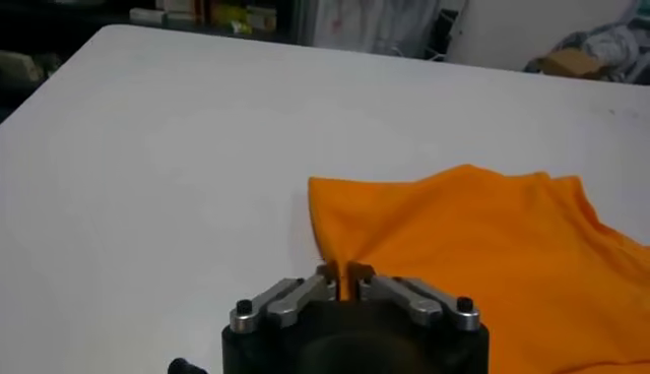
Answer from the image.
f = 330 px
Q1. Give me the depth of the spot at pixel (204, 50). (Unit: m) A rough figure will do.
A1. The camera is 0.50 meters from the spot at pixel (204, 50).

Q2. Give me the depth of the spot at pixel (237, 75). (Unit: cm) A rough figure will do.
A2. The camera is 45 centimeters from the spot at pixel (237, 75).

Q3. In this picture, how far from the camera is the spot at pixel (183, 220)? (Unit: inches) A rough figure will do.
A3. It's 10 inches away.

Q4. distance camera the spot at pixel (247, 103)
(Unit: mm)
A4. About 400 millimeters from the camera.

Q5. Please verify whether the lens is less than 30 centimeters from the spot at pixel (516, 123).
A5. No.

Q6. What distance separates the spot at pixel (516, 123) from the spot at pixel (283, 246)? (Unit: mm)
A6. Just about 417 millimeters.

